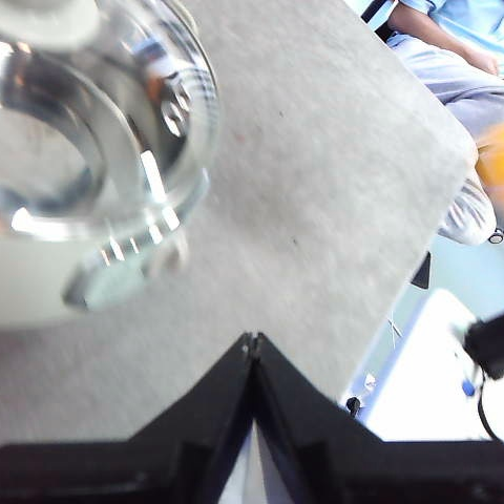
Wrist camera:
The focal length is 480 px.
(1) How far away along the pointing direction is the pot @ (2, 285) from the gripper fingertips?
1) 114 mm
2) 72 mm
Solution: 1
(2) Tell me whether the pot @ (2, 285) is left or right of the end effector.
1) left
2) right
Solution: 1
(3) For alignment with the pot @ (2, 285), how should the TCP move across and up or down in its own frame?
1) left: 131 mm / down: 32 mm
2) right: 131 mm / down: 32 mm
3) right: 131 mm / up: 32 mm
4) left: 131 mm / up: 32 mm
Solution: 1
